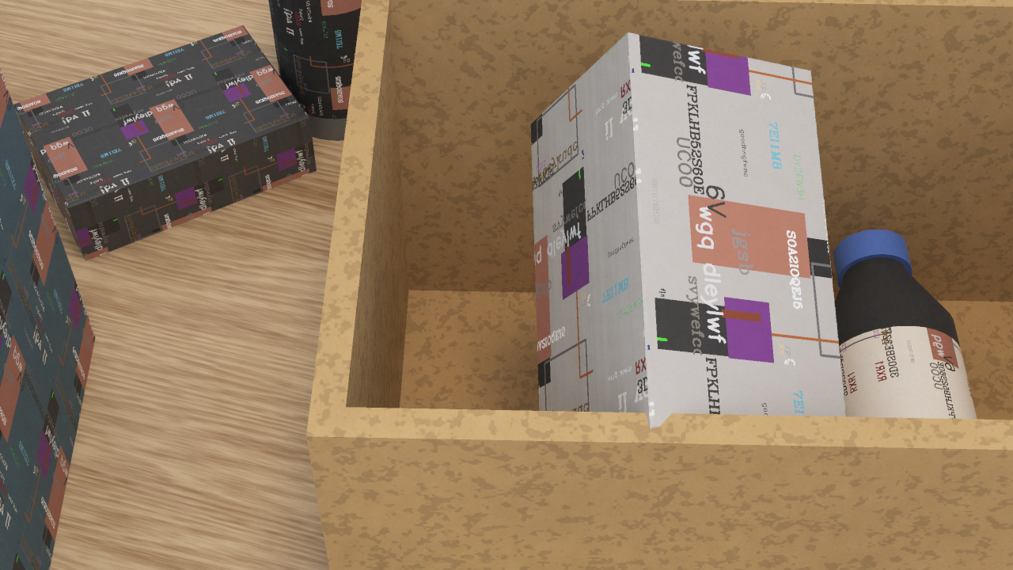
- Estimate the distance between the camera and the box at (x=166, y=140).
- About 0.631 m from the camera.
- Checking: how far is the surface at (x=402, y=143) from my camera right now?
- The surface at (x=402, y=143) sits about 0.549 m away.
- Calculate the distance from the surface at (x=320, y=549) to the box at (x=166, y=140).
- Looks like 0.212 m.
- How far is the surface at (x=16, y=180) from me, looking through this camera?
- I'd estimate 0.499 m.
